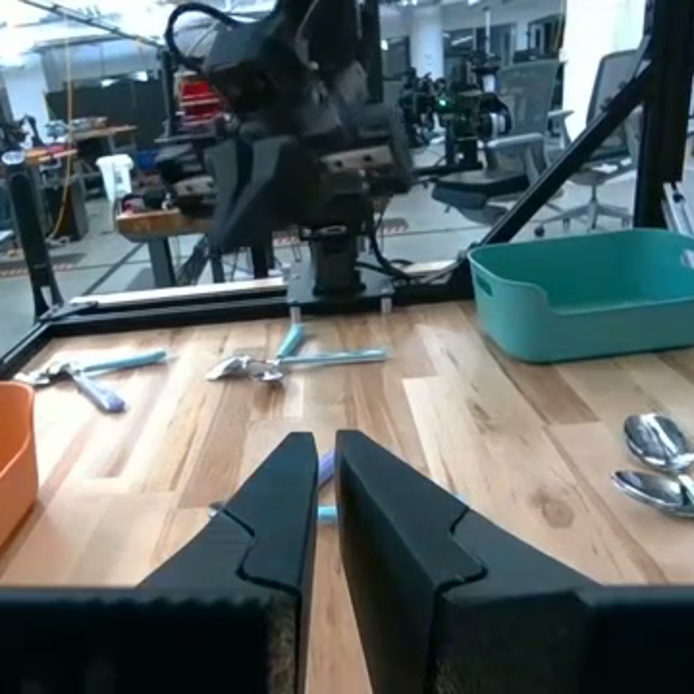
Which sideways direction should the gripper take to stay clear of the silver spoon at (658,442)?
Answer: left
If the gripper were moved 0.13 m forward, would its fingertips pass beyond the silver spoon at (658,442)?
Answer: no
